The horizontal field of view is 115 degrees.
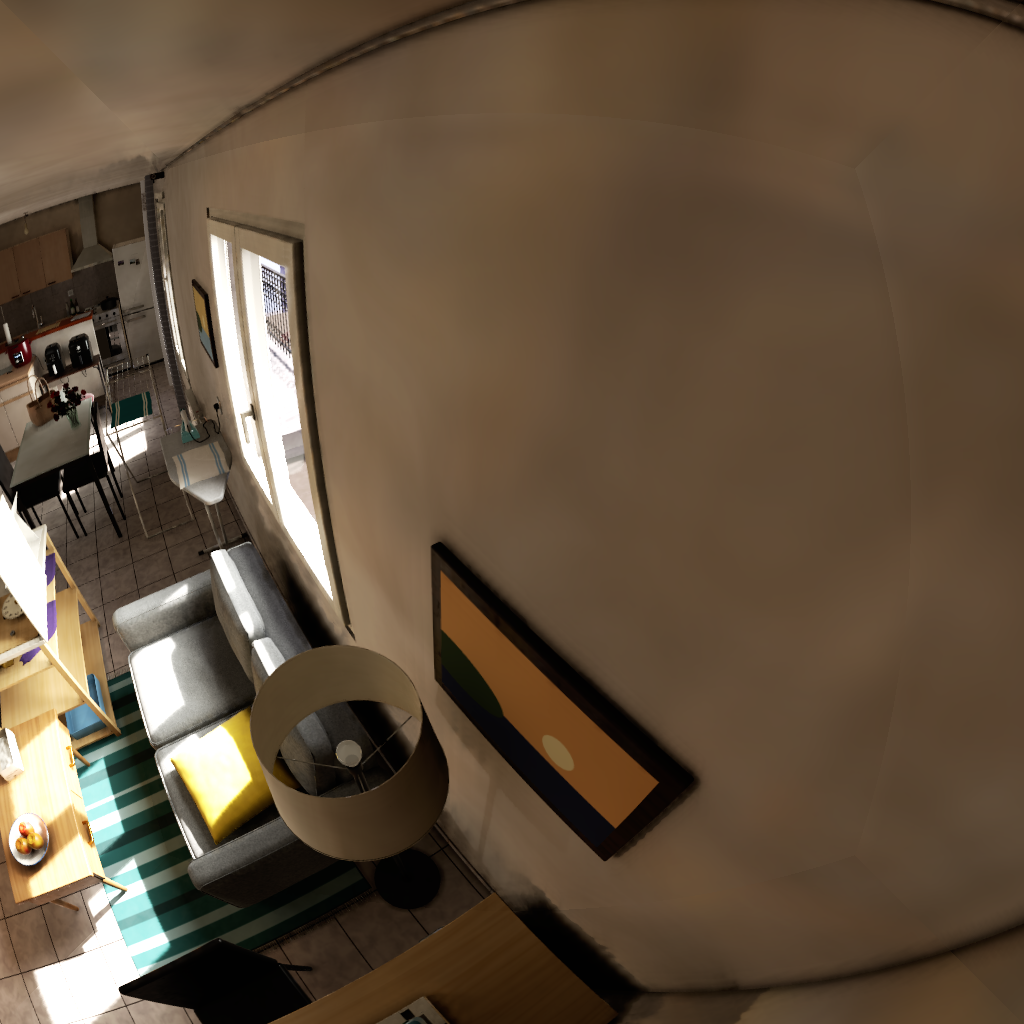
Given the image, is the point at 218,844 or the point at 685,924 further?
the point at 218,844

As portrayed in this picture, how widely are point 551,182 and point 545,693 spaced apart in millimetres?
599

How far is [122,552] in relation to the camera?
292.3 cm

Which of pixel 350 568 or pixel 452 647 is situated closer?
pixel 452 647

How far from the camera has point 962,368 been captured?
19.9 cm

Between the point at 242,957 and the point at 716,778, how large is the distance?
1431 mm

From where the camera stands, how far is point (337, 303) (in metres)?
0.79

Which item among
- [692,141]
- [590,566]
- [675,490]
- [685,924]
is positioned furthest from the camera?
[685,924]

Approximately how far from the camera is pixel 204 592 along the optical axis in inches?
83.08

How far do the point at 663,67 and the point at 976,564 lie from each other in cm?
39.5

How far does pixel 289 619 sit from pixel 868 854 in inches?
76.50

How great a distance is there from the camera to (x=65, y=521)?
10.044 feet

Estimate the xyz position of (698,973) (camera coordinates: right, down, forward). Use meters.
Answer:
(0.372, 0.919, 0.665)

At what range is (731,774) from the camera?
1.490 feet

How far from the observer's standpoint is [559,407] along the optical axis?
18.72 inches

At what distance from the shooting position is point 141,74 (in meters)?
0.38

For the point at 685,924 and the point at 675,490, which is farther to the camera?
the point at 685,924

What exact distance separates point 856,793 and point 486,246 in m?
0.63

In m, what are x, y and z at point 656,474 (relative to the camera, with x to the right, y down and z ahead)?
(0.121, -0.031, 0.413)

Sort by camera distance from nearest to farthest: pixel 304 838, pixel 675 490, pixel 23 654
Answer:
pixel 675 490
pixel 304 838
pixel 23 654

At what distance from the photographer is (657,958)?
775mm

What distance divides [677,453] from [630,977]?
4.787ft

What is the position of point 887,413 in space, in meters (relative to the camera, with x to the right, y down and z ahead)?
(0.229, -0.060, 0.247)
